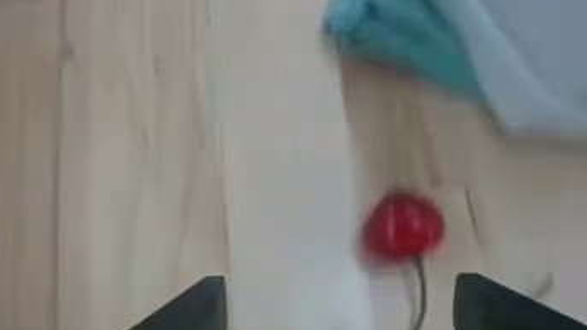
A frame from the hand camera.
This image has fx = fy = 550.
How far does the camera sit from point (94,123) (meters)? I'd estimate 0.189 meters.
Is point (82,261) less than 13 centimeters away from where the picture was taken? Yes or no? no
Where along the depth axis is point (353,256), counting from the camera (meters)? Around 0.180 meters.
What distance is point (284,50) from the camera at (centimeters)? That's 20.5 centimeters.
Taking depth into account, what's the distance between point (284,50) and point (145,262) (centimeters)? It comes to 9.1 centimeters.
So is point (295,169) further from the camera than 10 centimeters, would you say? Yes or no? yes
